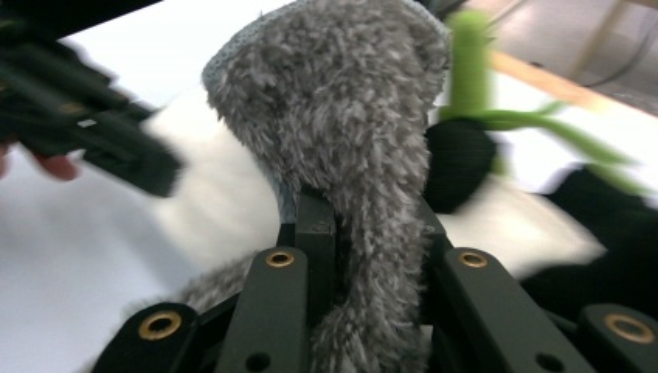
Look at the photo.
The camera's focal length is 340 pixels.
- How far is the grey fuzzy cloth near <349, 126> from me, looking through this camera?
- The grey fuzzy cloth near <349, 126> has a depth from the camera of 7.9 centimetres.
